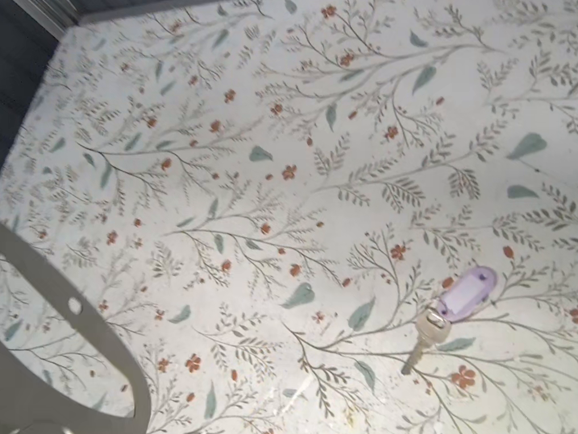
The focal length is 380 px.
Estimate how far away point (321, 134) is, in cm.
39.4
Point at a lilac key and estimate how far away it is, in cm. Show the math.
Position in the image: (473, 289)
Edges: (443, 317), (492, 269)
Size in the image = √((492 - 443)² + (317 - 269)²) = 69 px
Real size ≈ 5.2 cm
Distance = focal length · real size / size in the image = 380 · 5.2 / 69 = 28.6 cm
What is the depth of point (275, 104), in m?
0.428
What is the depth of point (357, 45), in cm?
41.1
